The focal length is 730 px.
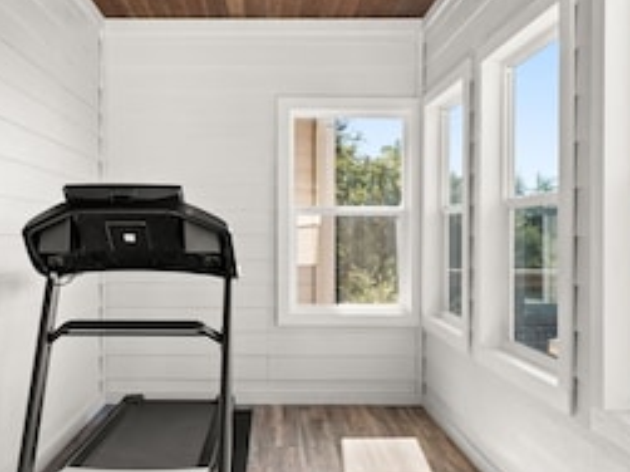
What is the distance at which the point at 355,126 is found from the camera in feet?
17.8

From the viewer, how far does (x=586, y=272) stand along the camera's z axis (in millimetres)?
2615

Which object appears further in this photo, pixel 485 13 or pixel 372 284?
pixel 372 284

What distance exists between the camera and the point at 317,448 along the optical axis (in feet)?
14.0

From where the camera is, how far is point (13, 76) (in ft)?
11.2

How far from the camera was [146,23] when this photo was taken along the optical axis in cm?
514

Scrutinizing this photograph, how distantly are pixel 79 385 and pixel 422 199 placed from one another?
2.63m

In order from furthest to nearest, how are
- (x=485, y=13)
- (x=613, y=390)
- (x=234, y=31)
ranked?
1. (x=234, y=31)
2. (x=485, y=13)
3. (x=613, y=390)

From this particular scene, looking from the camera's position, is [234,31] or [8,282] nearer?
[8,282]

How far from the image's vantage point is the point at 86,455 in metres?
3.34

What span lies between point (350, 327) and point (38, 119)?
102 inches

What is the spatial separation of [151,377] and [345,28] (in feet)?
9.37

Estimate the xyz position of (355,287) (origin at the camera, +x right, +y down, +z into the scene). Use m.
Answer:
(0.28, 0.38, 5.44)

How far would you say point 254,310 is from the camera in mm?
5264

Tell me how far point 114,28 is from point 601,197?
150 inches

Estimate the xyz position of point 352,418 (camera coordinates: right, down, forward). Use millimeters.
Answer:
(239, 1220, 4944)

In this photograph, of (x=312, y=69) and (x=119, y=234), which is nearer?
(x=119, y=234)

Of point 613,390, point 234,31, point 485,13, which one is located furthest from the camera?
point 234,31

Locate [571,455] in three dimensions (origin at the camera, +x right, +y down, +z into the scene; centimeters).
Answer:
(94, 82, 279)

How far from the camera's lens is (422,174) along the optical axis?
5214mm

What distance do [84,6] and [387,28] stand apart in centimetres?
210

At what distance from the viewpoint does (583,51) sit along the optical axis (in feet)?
8.69

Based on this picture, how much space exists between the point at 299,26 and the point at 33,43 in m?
2.10
